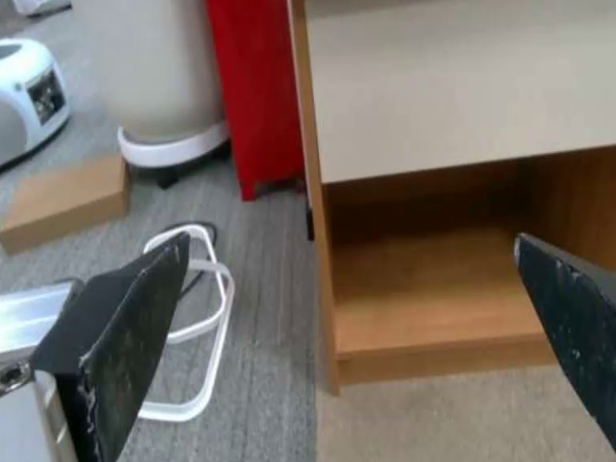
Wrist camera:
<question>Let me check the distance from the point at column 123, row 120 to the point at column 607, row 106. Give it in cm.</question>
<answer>About 100.6 cm.</answer>
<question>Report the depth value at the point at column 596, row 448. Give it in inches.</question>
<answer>About 19.1 in.</answer>
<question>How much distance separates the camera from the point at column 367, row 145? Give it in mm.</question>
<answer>About 413 mm.</answer>
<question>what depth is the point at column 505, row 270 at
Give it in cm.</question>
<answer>About 61.6 cm.</answer>
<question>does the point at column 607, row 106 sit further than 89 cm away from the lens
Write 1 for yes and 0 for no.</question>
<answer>0</answer>
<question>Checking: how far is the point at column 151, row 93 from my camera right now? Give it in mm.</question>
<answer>About 960 mm.</answer>
